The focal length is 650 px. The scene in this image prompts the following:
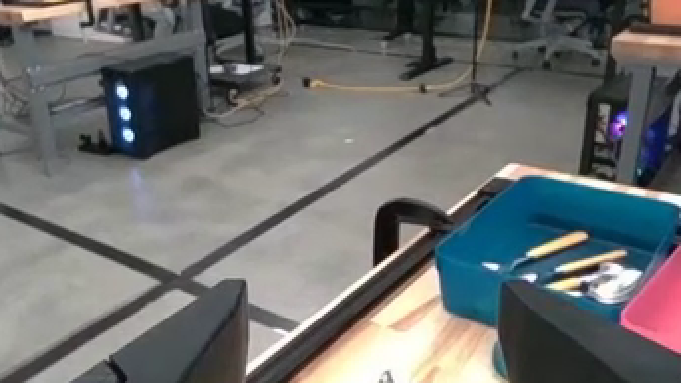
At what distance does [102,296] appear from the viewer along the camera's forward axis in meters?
2.214

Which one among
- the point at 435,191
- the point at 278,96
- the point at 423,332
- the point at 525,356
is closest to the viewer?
the point at 525,356

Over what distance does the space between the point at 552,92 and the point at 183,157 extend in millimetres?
2437

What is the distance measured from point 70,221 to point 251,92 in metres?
2.013

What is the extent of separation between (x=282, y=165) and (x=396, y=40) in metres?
2.819

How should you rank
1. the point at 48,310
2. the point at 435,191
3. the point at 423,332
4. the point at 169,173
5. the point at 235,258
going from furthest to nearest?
the point at 169,173 > the point at 435,191 > the point at 235,258 > the point at 48,310 > the point at 423,332

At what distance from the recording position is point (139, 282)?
228.9 cm

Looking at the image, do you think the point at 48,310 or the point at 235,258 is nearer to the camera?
the point at 48,310

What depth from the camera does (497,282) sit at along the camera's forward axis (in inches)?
24.09

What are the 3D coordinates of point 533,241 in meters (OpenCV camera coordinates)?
(0.231, 0.060, 0.786)

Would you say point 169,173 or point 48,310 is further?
point 169,173

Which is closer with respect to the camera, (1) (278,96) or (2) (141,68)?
(2) (141,68)

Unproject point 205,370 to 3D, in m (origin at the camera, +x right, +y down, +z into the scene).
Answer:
(-0.017, 0.022, 0.078)

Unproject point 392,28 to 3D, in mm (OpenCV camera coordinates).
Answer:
(464, -1493, 5931)

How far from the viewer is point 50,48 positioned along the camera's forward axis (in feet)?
12.121

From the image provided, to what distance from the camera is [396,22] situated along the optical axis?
566.4cm

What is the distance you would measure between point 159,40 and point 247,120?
733mm

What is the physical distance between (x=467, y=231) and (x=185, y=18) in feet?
11.110

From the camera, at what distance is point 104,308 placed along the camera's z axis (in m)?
2.148

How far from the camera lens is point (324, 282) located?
7.385 ft

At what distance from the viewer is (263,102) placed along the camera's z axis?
14.126 feet

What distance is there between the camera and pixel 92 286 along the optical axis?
7.452ft

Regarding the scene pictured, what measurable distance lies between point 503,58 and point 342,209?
9.279ft
